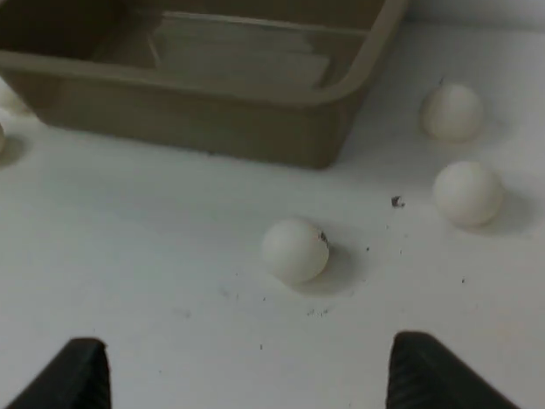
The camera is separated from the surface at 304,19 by 66.5 cm.
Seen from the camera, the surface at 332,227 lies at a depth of 50.4 cm.
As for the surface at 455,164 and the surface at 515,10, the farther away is the surface at 515,10.
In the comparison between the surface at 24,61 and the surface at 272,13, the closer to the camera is the surface at 24,61.
